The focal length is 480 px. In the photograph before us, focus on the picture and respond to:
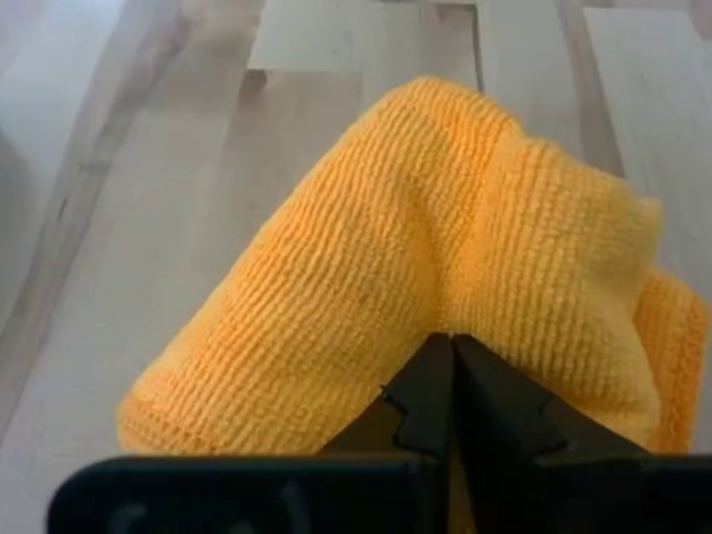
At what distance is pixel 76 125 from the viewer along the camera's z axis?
17.6cm

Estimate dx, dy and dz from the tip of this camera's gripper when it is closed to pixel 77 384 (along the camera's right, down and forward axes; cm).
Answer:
(-9.5, 1.1, 2.7)

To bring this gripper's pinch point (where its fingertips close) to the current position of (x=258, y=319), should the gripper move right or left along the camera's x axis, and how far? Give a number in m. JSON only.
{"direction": "left", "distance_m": 0.041}

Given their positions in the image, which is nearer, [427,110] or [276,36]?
[427,110]

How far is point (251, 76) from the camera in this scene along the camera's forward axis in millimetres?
183

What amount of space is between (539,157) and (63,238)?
140 mm

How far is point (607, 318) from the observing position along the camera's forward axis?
0.303ft

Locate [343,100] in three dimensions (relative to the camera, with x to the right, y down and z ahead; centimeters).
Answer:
(-0.4, -6.0, 17.5)

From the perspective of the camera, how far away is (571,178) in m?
0.096

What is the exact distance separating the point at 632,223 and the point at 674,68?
0.383ft

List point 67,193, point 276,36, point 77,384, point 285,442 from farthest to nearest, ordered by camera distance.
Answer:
1. point 276,36
2. point 67,193
3. point 77,384
4. point 285,442

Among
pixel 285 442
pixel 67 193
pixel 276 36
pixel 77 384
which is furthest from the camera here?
pixel 276 36

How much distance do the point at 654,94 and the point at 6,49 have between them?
0.245 meters

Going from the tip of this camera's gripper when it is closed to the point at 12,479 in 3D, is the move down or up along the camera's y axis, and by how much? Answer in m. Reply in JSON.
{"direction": "down", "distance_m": 0.031}

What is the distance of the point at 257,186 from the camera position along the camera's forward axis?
6.35 inches

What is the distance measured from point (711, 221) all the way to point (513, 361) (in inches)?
3.91

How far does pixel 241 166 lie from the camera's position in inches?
6.50

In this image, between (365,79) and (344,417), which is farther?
(365,79)

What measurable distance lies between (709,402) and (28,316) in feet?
0.615

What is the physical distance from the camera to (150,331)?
0.140m

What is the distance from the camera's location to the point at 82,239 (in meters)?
0.154

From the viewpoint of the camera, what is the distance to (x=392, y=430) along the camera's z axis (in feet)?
0.206

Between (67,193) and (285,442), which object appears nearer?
(285,442)

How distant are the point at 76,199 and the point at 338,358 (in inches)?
4.47

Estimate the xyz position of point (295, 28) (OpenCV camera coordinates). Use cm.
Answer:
(-2.3, -9.5, 19.5)

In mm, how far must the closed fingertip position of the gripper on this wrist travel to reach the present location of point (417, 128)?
52

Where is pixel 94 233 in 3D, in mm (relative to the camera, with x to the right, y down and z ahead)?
(-79, -10, 156)
